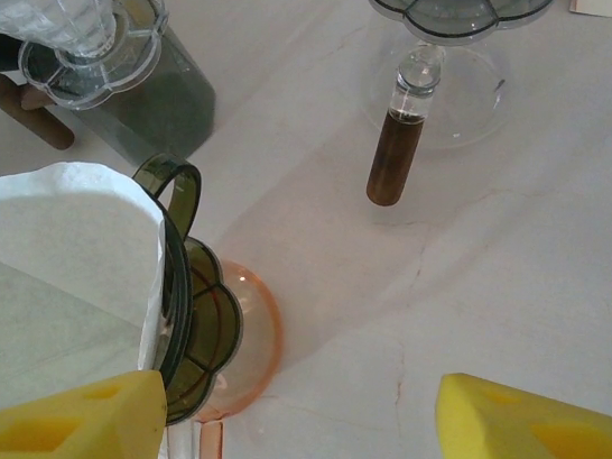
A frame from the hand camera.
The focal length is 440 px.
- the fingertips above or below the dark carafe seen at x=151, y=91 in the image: below
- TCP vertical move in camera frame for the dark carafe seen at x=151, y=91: up
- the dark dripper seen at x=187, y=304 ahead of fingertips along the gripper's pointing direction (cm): 4.8
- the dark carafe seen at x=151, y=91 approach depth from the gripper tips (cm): 22.5
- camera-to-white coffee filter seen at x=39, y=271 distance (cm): 17.8
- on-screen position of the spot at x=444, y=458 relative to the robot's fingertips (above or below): below
